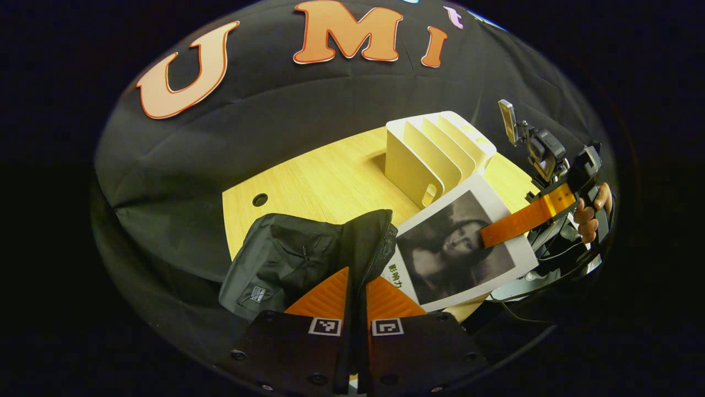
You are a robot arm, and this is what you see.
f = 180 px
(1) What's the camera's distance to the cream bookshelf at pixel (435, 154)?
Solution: 40.5 centimetres.
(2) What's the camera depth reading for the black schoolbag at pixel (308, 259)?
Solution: 32.7 centimetres.
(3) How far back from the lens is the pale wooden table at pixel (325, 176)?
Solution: 57.1 centimetres.
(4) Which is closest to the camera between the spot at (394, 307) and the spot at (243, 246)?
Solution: The spot at (394, 307).
